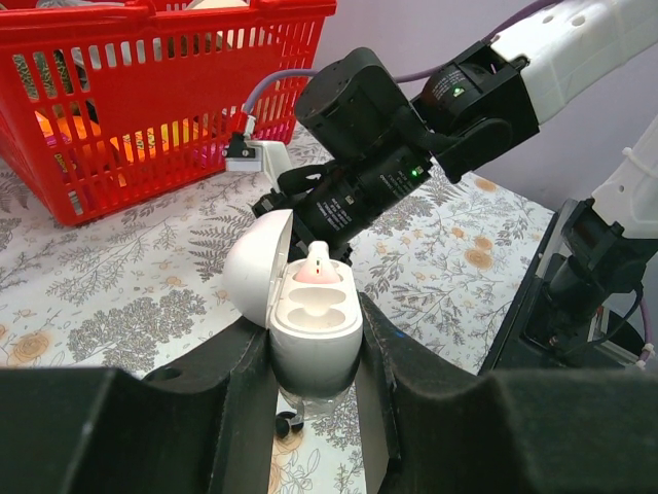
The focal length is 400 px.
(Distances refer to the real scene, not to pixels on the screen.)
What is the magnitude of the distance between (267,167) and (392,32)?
21.99 inches

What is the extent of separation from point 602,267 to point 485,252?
168 mm

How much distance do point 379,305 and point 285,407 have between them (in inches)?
6.66

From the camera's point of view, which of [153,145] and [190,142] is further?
[190,142]

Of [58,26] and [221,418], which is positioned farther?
[58,26]

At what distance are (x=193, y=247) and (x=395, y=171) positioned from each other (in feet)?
0.935

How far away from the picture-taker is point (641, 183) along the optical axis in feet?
1.244

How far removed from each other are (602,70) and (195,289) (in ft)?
1.355

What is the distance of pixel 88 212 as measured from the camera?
47.9cm

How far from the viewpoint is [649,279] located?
1.984 ft

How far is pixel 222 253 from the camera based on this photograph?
0.495 meters

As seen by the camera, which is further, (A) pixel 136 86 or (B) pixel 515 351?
(B) pixel 515 351

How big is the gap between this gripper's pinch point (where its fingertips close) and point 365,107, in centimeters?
18.0

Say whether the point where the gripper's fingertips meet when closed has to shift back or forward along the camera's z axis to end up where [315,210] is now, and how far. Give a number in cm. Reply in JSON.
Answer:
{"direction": "forward", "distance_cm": 19.1}

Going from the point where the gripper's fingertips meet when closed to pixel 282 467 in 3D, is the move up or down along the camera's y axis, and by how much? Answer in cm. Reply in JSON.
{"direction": "down", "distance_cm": 16.0}

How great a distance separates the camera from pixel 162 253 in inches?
18.84

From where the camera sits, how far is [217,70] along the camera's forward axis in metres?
0.485

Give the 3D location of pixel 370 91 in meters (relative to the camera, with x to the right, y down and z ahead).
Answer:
(0.034, -0.109, 0.275)

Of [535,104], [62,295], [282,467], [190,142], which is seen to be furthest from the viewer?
[190,142]

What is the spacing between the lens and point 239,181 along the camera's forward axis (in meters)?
0.609

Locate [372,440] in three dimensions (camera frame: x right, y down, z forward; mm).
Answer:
(10, 38, 81)

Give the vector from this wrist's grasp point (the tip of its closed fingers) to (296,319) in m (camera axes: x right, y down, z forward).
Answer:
(-0.005, -0.001, -0.047)

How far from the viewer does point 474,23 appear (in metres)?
0.673

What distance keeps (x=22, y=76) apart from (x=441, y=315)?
1.590 ft

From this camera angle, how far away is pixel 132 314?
41.1 centimetres

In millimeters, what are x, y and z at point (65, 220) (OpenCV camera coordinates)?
(-298, -35, 465)

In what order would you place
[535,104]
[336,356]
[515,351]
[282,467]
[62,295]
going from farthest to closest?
[515,351], [62,295], [282,467], [535,104], [336,356]
